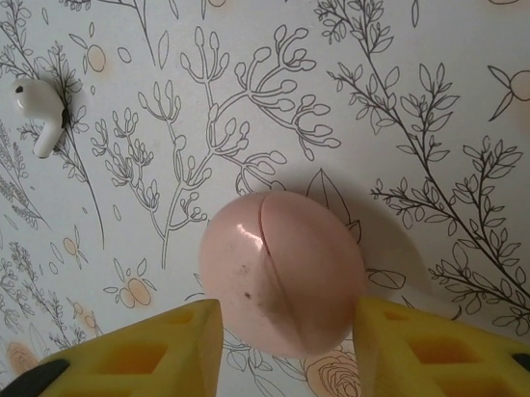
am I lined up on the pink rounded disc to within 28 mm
Yes
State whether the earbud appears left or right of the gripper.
Left
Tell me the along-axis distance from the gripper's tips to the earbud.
63 mm
